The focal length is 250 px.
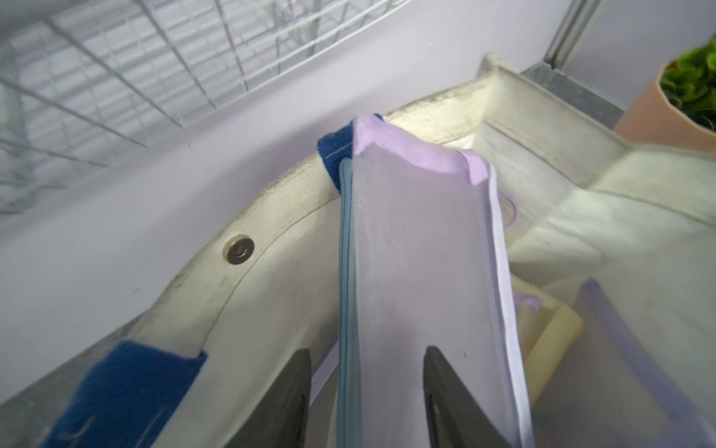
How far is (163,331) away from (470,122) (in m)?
0.17

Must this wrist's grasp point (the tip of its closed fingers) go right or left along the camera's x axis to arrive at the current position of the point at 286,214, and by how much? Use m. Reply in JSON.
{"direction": "left", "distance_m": 0.039}

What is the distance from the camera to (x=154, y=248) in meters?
0.28

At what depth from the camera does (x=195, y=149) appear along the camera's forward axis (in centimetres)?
23.5

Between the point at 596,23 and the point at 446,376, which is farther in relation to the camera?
the point at 596,23

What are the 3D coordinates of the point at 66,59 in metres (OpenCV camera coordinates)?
(-0.180, -0.092, 0.153)

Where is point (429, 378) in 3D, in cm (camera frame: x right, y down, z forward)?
(2.4, 5.1, 8.7)

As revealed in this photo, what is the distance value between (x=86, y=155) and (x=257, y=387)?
20.8 centimetres

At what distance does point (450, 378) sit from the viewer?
77 millimetres

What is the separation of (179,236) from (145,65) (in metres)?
0.17

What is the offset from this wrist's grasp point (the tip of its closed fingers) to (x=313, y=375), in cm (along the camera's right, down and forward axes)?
(-3.6, 5.9, 9.5)

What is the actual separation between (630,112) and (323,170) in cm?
38.3

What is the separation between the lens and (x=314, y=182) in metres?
0.13

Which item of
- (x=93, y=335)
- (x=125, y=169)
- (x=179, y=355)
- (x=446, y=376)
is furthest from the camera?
(x=93, y=335)

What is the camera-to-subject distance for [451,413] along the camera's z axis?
0.07 meters

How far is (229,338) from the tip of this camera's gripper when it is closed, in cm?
7.6

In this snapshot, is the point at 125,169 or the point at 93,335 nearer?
the point at 125,169

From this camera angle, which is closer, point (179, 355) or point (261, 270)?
point (179, 355)

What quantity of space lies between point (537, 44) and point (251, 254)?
572 mm

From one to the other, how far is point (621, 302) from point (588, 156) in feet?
0.29

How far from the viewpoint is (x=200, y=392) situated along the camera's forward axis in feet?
0.39

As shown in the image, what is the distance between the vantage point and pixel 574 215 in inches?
5.59

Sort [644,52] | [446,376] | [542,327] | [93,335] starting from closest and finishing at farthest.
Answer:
[446,376] < [542,327] < [93,335] < [644,52]

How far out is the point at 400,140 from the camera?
134mm

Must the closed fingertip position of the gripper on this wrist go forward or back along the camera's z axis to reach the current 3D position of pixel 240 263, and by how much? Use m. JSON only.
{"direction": "forward", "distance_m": 0.028}

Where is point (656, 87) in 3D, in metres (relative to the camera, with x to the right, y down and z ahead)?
(0.308, -0.130, 0.259)

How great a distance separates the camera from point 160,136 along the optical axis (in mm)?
212
